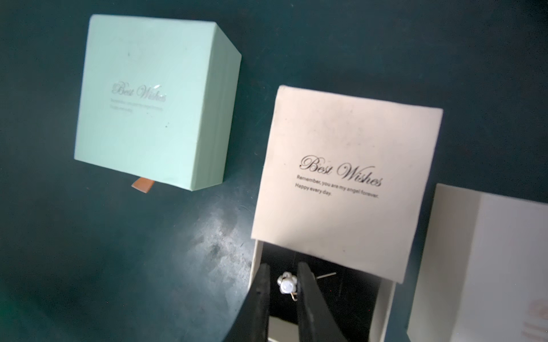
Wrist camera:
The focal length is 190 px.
Input: How wide is the mint-green square box at (162, 67) where the fingers would close on it?
Output: Something like 10.4 cm.
Input: Which one is farther, camera-wise: the cream cardboard drawer-style box at (351, 150) or the mint-green square box at (162, 67)?
Output: Farther: the mint-green square box
Input: Along the viewing direction, how far away is the plain white box at (282, 330)?
Output: About 12.9 cm from the camera.
